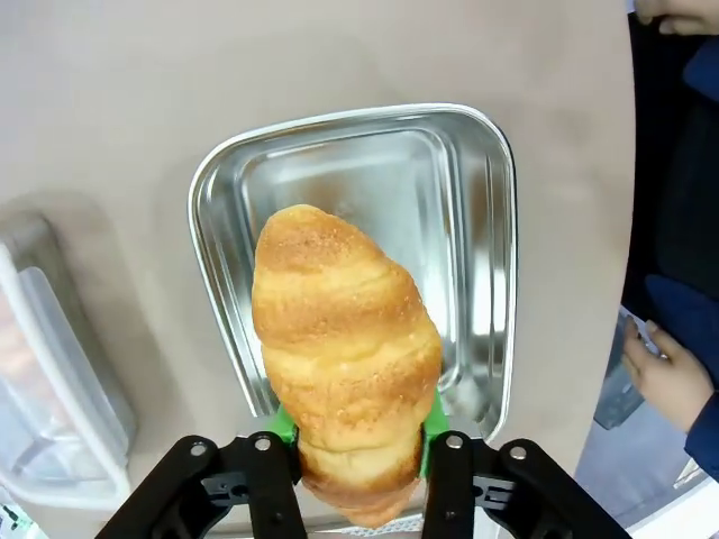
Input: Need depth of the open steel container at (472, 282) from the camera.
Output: ~8.2 in.
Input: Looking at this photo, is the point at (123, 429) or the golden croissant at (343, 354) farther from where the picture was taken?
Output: The point at (123, 429).
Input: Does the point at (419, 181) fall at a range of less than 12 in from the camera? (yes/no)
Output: Yes.
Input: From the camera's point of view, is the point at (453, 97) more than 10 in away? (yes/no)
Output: No.
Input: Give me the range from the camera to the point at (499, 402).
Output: ~7.9 in.
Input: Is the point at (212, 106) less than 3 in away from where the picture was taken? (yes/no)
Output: No.
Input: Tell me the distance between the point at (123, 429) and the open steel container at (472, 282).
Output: ~8.6 in.
